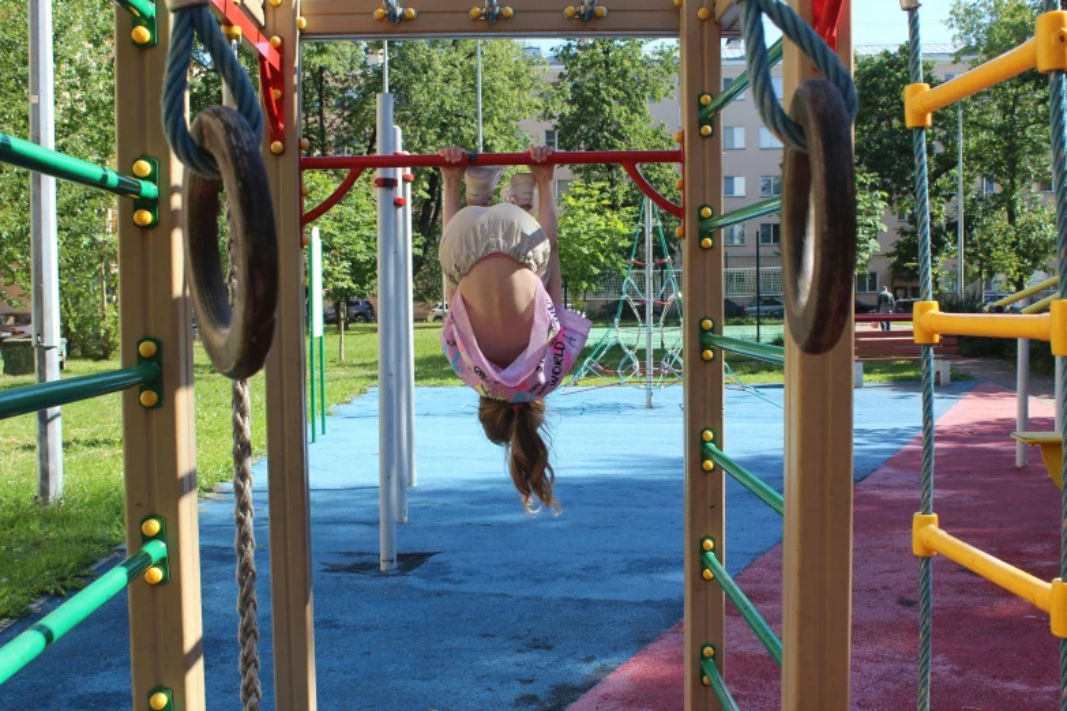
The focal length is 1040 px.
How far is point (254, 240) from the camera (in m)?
0.936
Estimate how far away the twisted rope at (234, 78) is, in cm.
106.1
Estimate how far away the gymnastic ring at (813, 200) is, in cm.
93.0
